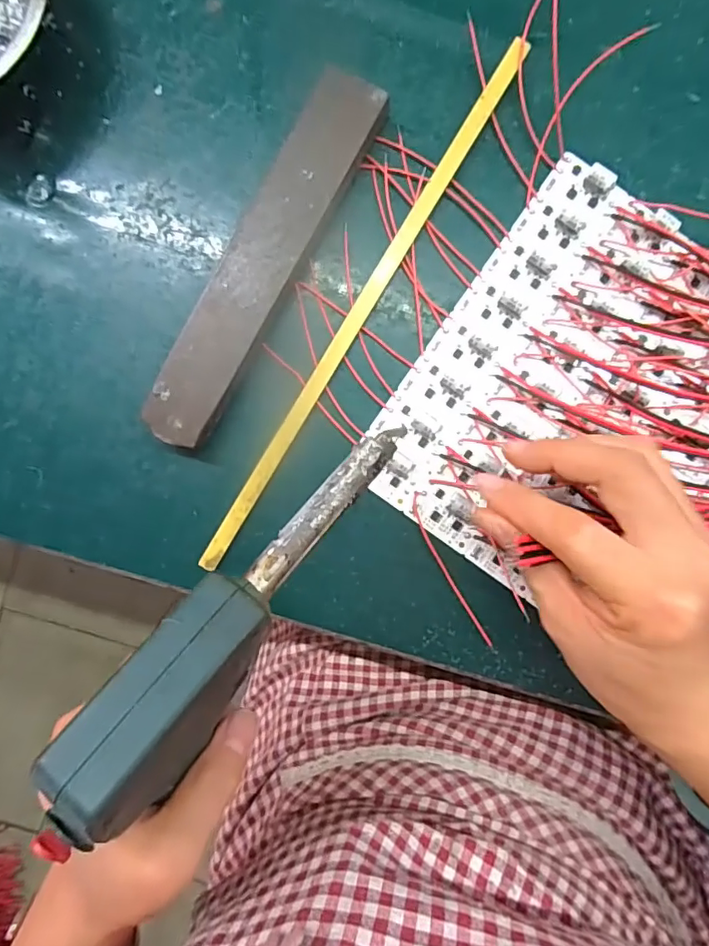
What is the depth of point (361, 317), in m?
0.274
